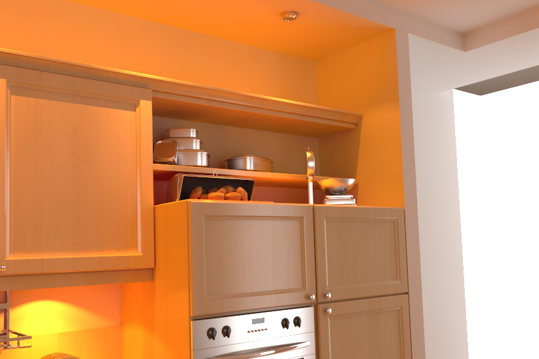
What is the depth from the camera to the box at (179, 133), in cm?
258.4
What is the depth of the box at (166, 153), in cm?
243.8
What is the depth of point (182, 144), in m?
2.55
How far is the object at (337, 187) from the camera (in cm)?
272.3
